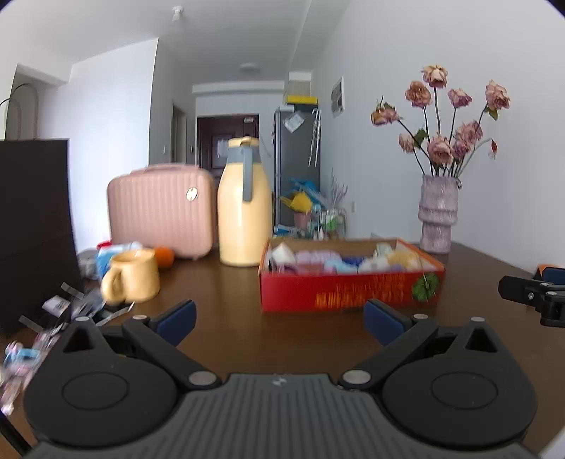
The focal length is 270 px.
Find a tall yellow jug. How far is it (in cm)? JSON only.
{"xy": [244, 191], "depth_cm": 57.0}
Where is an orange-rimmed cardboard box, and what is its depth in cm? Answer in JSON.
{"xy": [289, 292], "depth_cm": 39.7}
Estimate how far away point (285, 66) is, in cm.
333.3
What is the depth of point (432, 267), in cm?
42.8
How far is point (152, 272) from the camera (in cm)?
44.5
